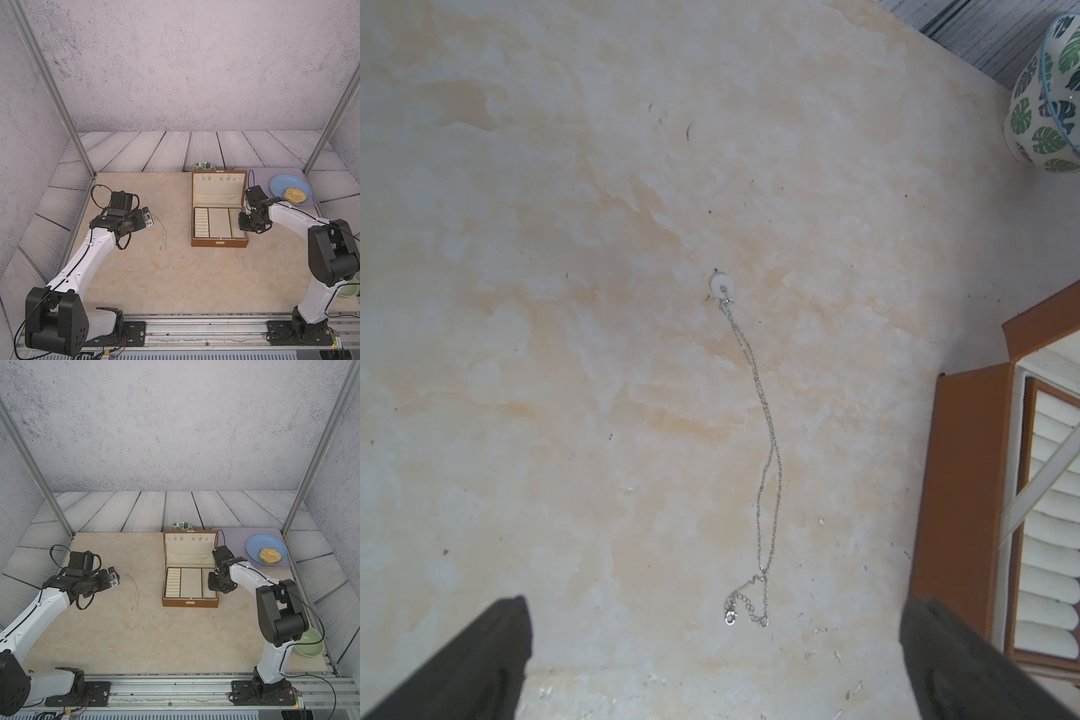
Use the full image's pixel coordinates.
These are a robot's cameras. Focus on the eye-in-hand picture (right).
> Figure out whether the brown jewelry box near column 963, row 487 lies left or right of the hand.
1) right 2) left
1
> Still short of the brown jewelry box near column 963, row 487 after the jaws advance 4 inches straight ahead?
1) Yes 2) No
1
